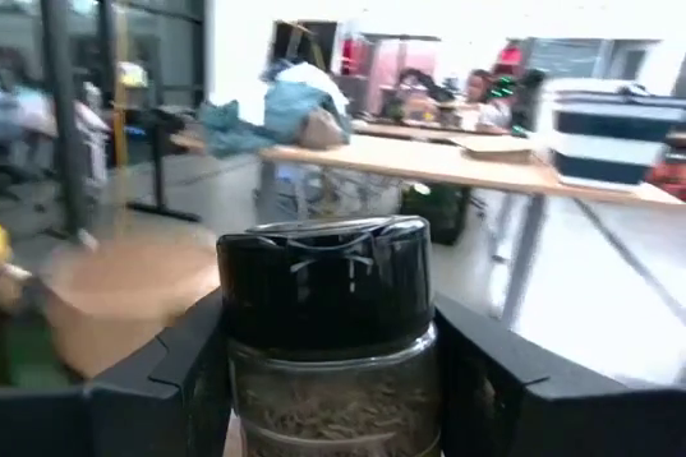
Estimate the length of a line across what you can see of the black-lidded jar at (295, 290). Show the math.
True size ≈ 4.0 cm
Edges: (224, 295), (429, 283)
Apparent size = √((429 − 224)² + (295 − 283)²) = 205 px
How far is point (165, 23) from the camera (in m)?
4.656
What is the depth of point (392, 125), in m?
2.875
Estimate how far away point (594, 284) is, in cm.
247.0
